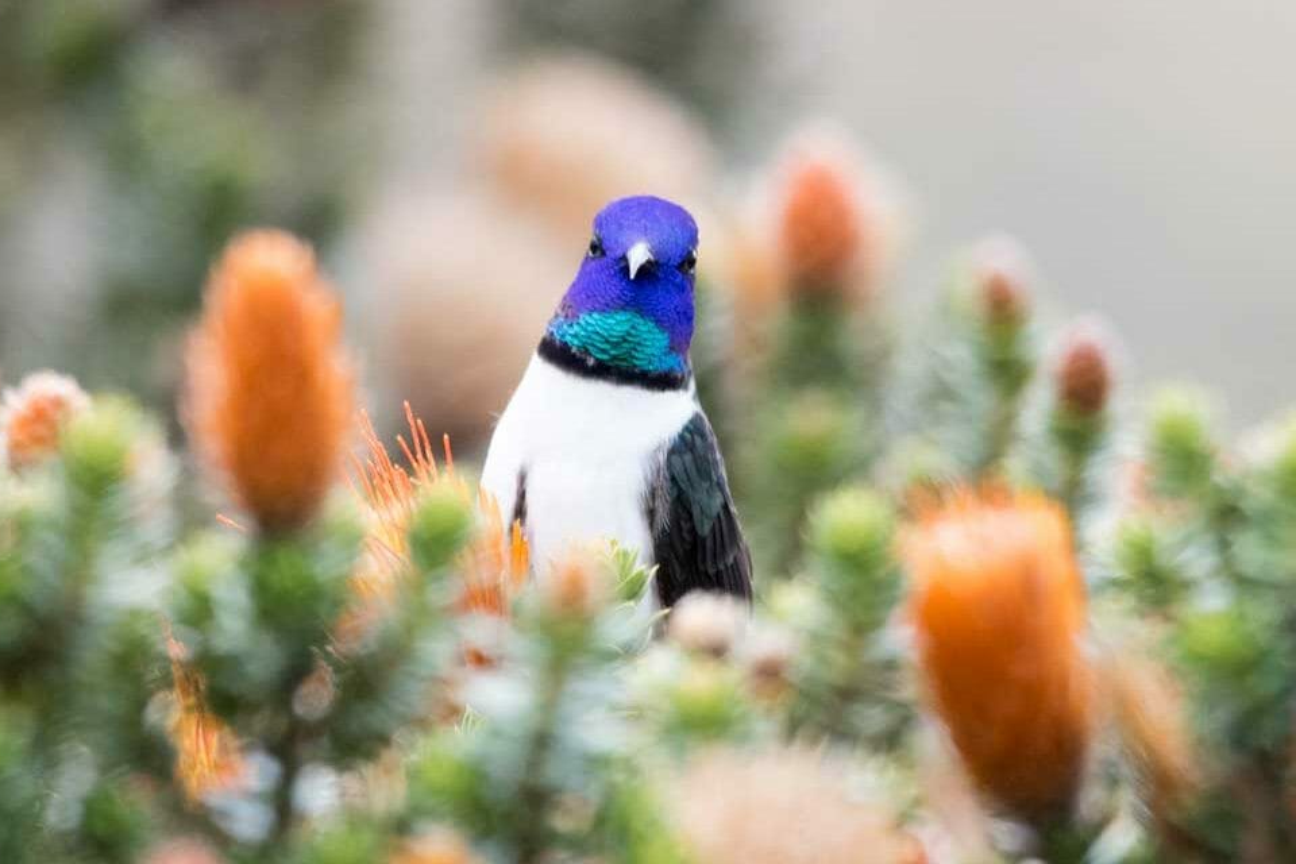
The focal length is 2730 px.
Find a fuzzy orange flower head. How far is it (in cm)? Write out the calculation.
Location: (1005, 644)
Edges: (975, 494), (1037, 818)
Span in pixels = √((1037 - 975)² + (818 - 494)²) = 330 px
Physical span ≈ 3.7 cm
Distance from the camera = focal length · physical span / span in pixels = 2730 · 3.7 / 330 = 30.6 cm
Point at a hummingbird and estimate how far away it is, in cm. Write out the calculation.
Location: (624, 413)
Edges: (610, 203), (663, 605)
Span in pixels = √((663 - 610)² + (605 - 203)²) = 405 px
Physical span ≈ 5.8 cm
Distance from the camera = focal length · physical span / span in pixels = 2730 · 5.8 / 405 = 39.1 cm
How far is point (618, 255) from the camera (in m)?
0.37
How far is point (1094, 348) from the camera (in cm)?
41.7
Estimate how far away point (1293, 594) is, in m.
0.32
